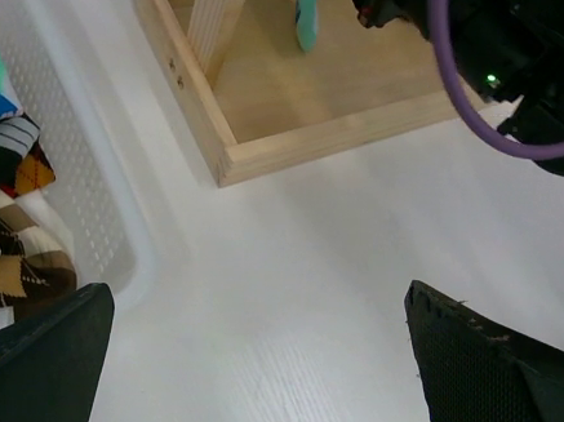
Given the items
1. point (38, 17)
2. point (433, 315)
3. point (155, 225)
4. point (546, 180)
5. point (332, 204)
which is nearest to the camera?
point (433, 315)

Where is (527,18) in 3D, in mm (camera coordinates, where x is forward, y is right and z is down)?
(319, 149, -117)

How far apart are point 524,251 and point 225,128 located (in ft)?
1.20

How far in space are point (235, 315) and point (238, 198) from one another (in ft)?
0.38

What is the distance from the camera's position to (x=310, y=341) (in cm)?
44.9

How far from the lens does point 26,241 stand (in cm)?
37.7

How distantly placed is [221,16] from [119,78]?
14.6cm

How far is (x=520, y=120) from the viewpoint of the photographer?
1.143 feet

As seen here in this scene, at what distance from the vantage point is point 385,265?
1.673 feet

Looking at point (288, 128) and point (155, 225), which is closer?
point (155, 225)

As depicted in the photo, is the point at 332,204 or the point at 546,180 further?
the point at 546,180

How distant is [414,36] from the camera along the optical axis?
0.67 meters

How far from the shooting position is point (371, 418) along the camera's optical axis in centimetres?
43.7

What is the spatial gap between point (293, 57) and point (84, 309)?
507 mm

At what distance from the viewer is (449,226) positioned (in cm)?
55.8

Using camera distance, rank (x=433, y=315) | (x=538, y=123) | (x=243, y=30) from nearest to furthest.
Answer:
(x=433, y=315) < (x=538, y=123) < (x=243, y=30)

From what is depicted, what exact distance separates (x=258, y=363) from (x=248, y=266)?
0.287 feet

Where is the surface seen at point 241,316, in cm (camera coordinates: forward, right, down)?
(43.9, -3.5, 9.3)

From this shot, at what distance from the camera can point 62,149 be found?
15.40 inches

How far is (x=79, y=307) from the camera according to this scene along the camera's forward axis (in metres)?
0.12

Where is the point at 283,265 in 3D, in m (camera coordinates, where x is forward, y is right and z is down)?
(0.473, 0.001, 0.051)

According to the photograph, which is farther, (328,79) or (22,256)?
(328,79)

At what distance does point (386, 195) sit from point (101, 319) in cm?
44.4
